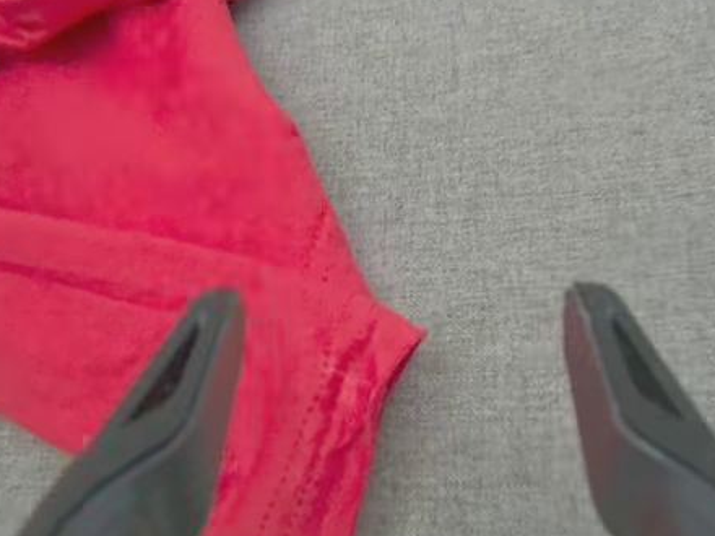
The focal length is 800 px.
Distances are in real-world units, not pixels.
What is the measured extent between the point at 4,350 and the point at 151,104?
0.07m

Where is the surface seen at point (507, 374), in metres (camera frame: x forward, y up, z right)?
(0.165, -0.022, 0.031)

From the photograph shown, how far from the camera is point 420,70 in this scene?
211 mm

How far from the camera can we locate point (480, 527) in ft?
0.50

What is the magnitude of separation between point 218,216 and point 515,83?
8.3 cm

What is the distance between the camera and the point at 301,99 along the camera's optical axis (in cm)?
21.5

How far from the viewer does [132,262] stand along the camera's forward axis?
0.564 ft

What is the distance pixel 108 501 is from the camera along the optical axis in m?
0.08

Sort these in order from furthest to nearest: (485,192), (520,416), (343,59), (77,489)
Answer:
(343,59) > (485,192) > (520,416) > (77,489)

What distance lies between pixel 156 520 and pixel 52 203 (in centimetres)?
13.3

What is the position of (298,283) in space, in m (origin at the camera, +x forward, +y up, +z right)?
(0.162, -0.003, -0.012)

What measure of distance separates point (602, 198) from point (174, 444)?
126 millimetres

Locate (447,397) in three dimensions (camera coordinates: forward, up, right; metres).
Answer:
(0.166, -0.027, 0.019)

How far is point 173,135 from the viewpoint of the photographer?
0.19 metres

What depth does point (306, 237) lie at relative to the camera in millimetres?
171

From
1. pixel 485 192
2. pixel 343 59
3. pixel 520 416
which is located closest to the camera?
pixel 520 416

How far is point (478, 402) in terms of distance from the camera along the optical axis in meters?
0.16

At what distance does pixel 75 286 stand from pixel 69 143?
4.4cm

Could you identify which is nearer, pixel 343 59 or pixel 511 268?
pixel 511 268

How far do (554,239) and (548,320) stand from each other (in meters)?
0.02

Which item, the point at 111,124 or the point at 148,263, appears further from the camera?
the point at 111,124

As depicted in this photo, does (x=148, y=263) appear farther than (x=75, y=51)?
No

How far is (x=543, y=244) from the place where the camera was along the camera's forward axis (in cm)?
17.7
